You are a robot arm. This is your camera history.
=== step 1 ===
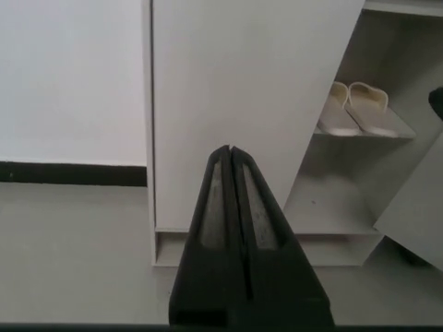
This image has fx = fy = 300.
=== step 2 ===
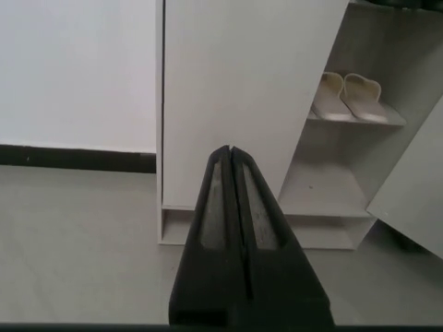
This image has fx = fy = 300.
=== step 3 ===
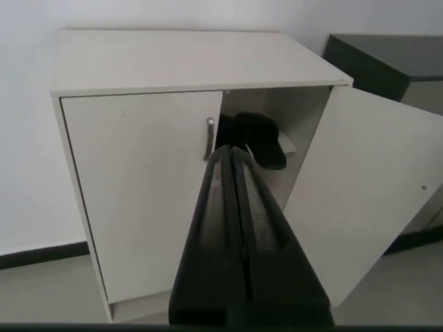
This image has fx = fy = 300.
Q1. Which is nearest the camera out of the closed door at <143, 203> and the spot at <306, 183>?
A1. the closed door at <143, 203>

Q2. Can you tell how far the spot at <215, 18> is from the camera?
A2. about 61.5 cm

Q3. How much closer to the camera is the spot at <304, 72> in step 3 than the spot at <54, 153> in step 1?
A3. 17.8 cm

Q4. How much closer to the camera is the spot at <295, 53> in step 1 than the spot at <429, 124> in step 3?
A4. 12.8 cm

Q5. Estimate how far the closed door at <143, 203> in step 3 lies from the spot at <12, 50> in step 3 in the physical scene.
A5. about 37.0 cm

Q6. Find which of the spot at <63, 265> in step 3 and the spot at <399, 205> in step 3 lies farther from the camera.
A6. the spot at <63, 265> in step 3

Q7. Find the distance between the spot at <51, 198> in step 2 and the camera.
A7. about 70.0 cm

